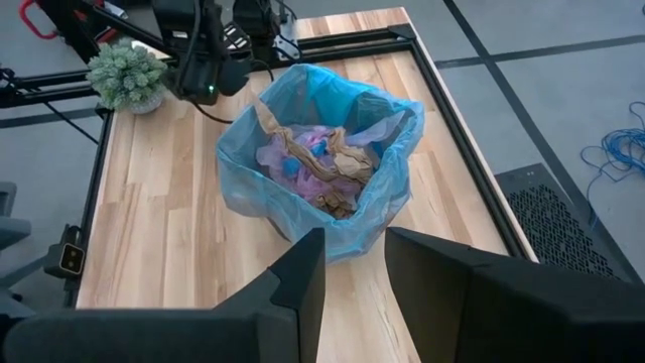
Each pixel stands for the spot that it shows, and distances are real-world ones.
Euclidean the spot at (285, 78)–the spot at (312, 81): 0.04 m
the spot at (235, 80) z distance from camera: 0.59 m
deeper object, the spot at (285, 78) vs the spot at (557, 166): the spot at (557, 166)
the spot at (312, 81) depth (from camera): 0.46 m
the spot at (14, 247) to the spot at (235, 80) straight line: 1.63 m
the spot at (445, 229) ↔ the spot at (557, 166) distance: 1.46 m
